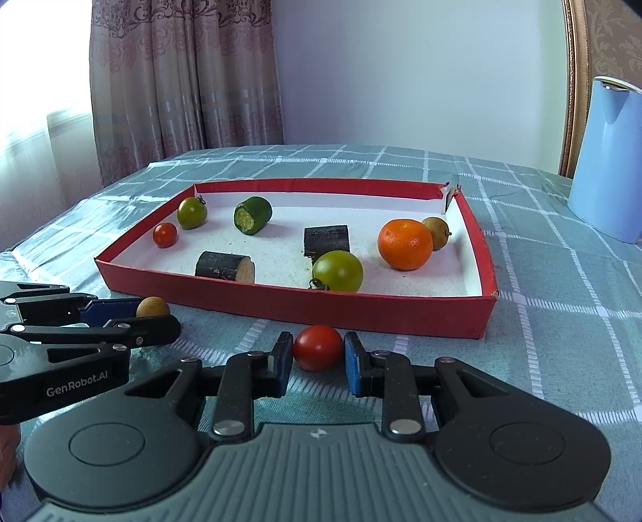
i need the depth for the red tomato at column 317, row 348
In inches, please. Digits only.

5.3

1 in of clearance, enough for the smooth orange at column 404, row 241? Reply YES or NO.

NO

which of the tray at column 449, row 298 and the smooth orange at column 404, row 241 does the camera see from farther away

smooth orange

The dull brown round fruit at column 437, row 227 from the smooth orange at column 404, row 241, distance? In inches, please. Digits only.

1.8

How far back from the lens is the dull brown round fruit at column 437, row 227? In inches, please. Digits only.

9.5

